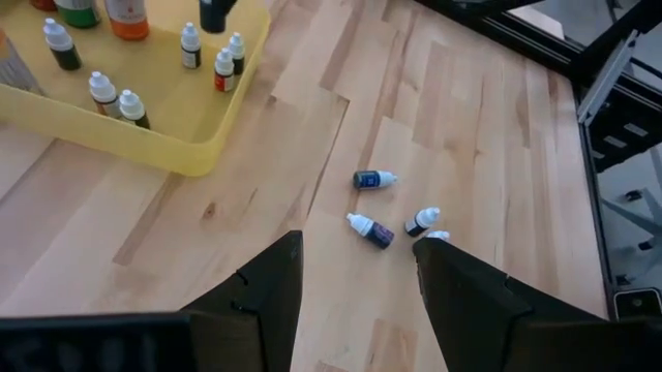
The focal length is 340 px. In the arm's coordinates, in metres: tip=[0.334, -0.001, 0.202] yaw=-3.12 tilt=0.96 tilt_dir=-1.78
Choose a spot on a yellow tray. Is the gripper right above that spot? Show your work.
Yellow tray: pixel (191, 112)
Where the gripper would land: (269, 340)
Error right in the image ≈ -0.105 m
Error up in the image ≈ 0.205 m
Image right, in the arm's axes = (cos(yaw), sin(yaw)) = (cos(-3.12), sin(-3.12)) = (-1.000, -0.022)
Image up, in the arm's axes = (-sin(yaw), cos(yaw)) = (0.022, -1.000)
Move = error right · image right + error up · image up = -0.105 · (-1.000, -0.022) + 0.205 · (0.022, -1.000) = (0.110, -0.203) m
New position = tip + move = (0.334, -0.001) + (0.110, -0.203) = (0.444, -0.204) m
Distance to move = √(0.110² + (-0.203)²) = 0.231 m
Lined up (within 0.02 m)? 0.231 ≥ 0.02, so no
